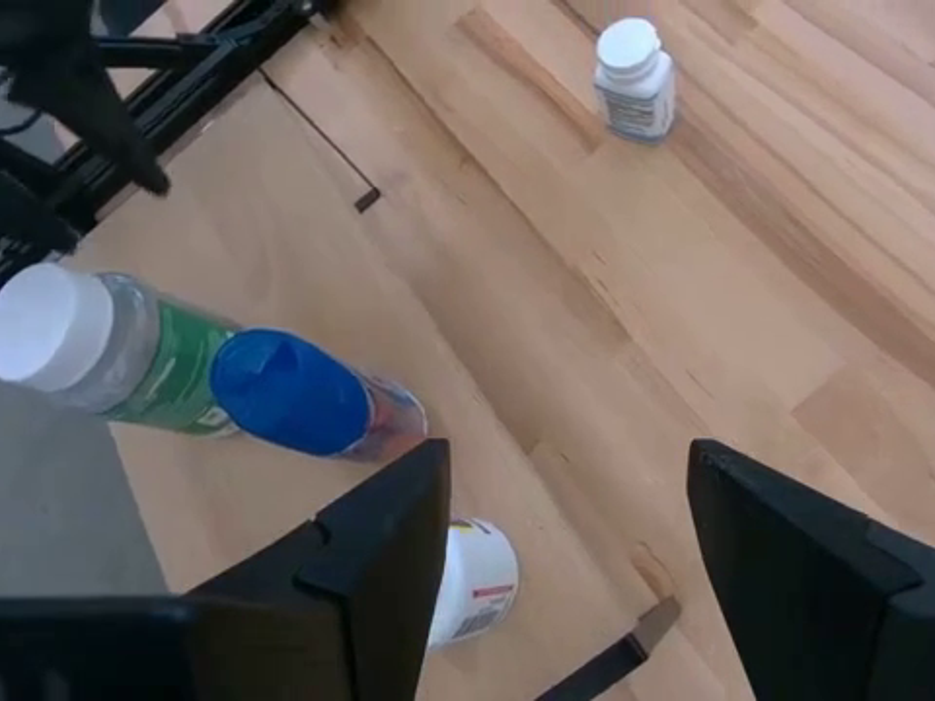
As the picture shows it, must the white cap at 51,310 be moved right or left so that it lines up with the unmoving gripper? -> Right.
How must the white cap at 51,310 translate in the camera frame (left/right, up/down, forward/back) to arrive where the green label at 174,405 is? (Unit: millimeters) -> 32 millimeters to the right / 42 millimeters down / 34 millimeters forward.
